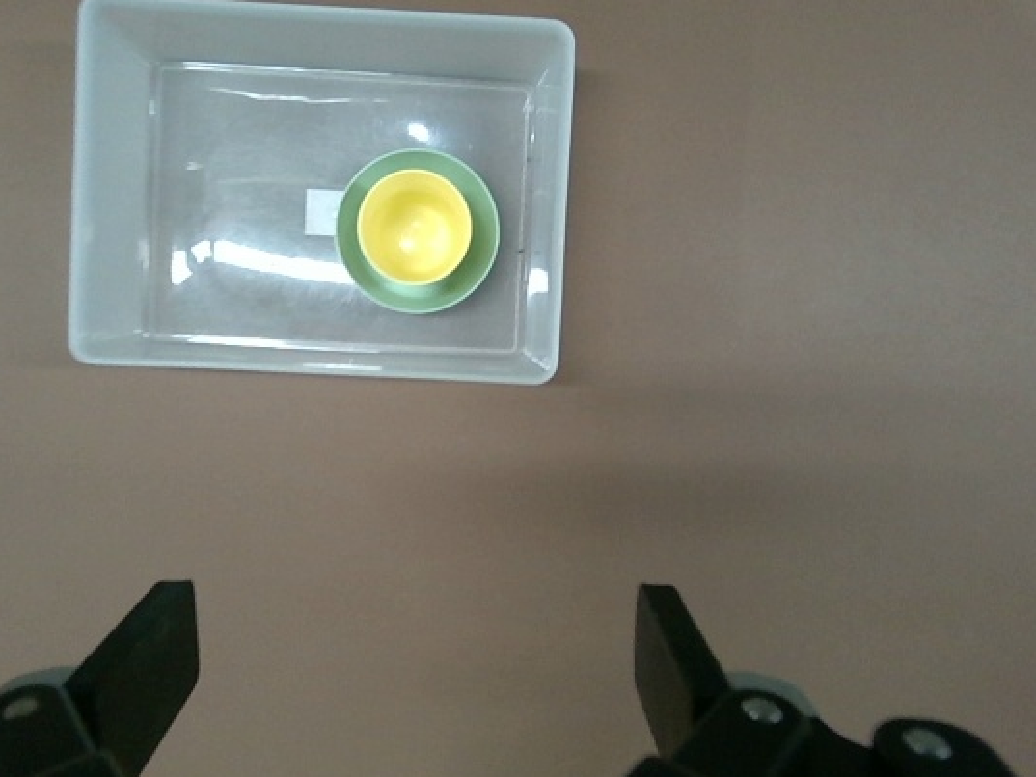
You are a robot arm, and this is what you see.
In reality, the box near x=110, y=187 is 322 millimeters wide.
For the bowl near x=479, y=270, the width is 120 millimeters.
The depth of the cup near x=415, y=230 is 545 millimeters.
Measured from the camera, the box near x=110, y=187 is 517 millimeters away.
